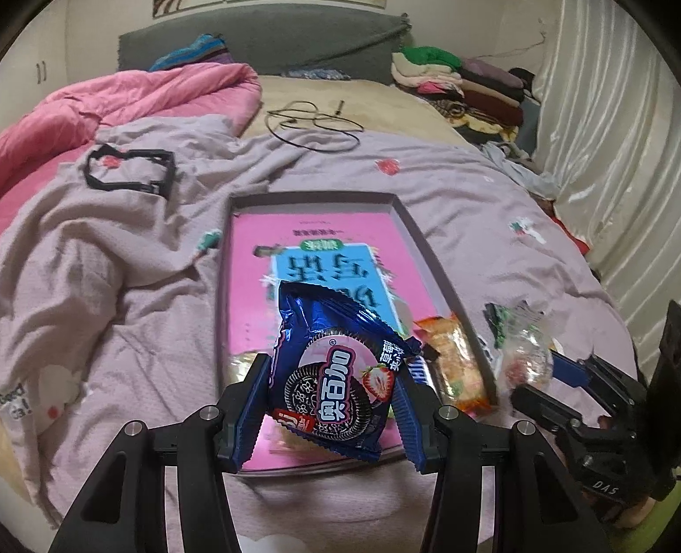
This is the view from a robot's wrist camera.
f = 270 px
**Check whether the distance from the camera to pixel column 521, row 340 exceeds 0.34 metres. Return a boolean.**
False

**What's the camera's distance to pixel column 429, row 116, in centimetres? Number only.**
95.9

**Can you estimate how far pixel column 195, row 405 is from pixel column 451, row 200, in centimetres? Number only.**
47.5

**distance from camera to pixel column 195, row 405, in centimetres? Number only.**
18.0

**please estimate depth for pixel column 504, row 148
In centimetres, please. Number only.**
133.5

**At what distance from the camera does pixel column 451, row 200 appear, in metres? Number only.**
0.440

